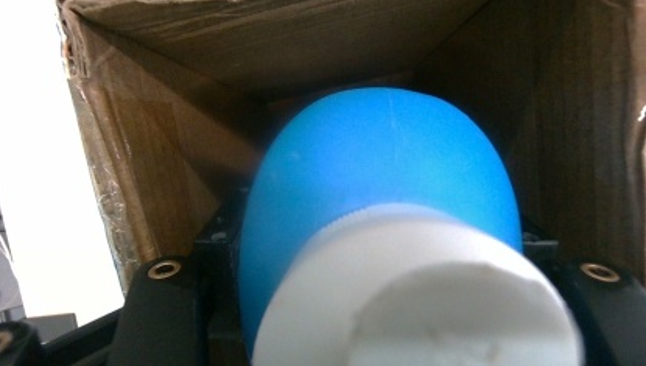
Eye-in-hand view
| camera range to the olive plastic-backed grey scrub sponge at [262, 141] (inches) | Not in frame |
